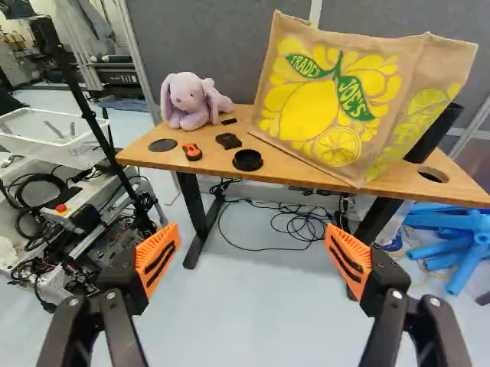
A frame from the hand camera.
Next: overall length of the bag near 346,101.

My estimate is 444 millimeters.

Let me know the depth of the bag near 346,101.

The bag near 346,101 sits about 445 millimeters away.

